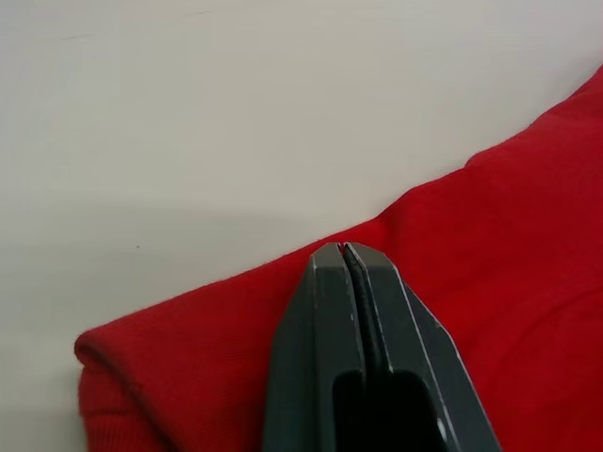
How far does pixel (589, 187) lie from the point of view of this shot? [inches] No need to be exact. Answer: 5 inches.
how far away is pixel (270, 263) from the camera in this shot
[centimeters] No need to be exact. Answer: 11 centimeters.
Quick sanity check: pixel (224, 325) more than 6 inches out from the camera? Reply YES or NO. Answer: NO.
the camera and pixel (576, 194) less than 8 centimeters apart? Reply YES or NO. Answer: NO.
